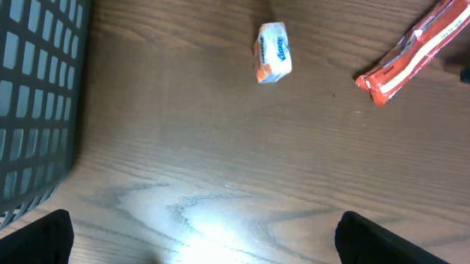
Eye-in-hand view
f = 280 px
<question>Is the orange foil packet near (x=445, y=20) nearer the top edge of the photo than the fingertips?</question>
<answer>yes</answer>
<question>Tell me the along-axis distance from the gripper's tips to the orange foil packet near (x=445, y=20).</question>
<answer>approximately 30.4 centimetres</answer>
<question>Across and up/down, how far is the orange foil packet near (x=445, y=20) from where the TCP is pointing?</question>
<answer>right 30.9 centimetres, up 4.2 centimetres</answer>
